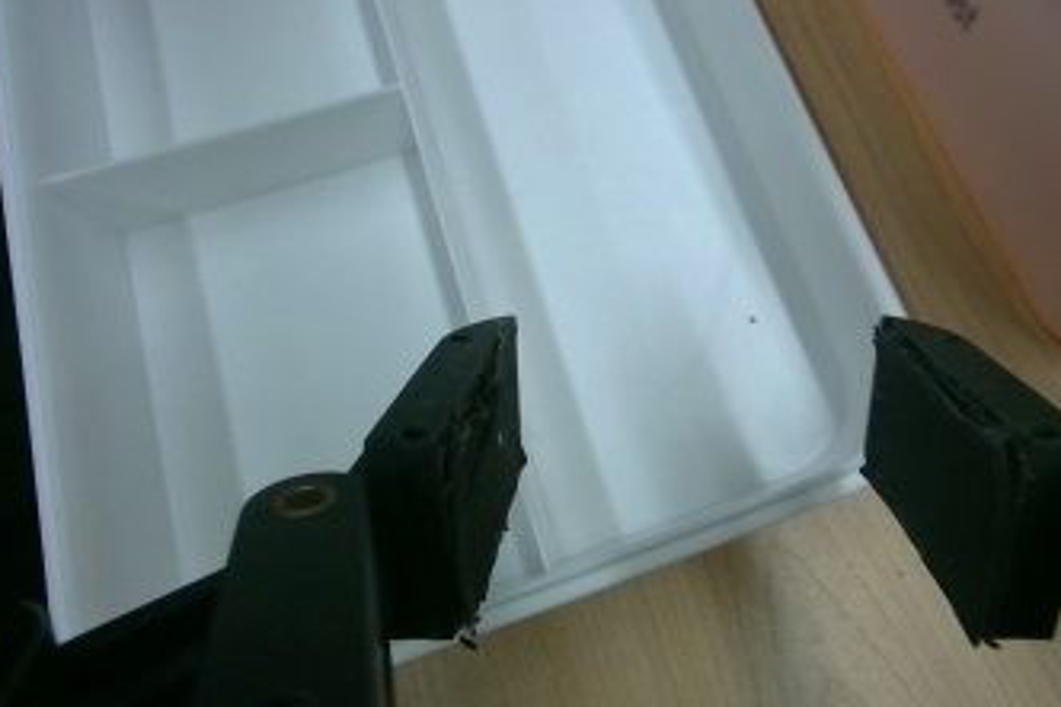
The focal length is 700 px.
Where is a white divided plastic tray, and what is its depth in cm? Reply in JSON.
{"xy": [359, 142], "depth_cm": 17.0}
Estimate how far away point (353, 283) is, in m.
0.168
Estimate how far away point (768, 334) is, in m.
0.165
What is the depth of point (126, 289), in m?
0.164
